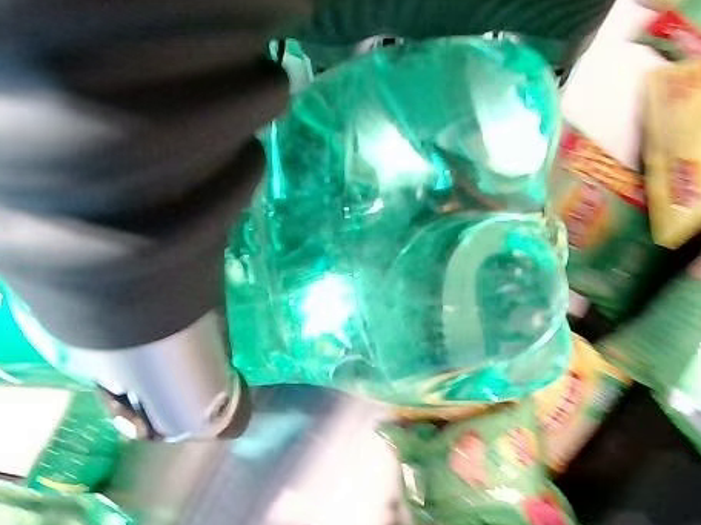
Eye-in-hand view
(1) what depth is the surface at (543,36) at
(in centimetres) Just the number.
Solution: 9.6
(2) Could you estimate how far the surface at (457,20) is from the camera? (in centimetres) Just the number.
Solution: 9.0
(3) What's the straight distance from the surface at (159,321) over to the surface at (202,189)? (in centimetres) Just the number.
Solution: 2.2
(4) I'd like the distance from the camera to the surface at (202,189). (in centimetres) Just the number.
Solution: 6.1
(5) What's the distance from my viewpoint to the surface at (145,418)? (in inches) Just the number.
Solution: 3.5
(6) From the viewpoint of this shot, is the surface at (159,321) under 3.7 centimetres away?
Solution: no
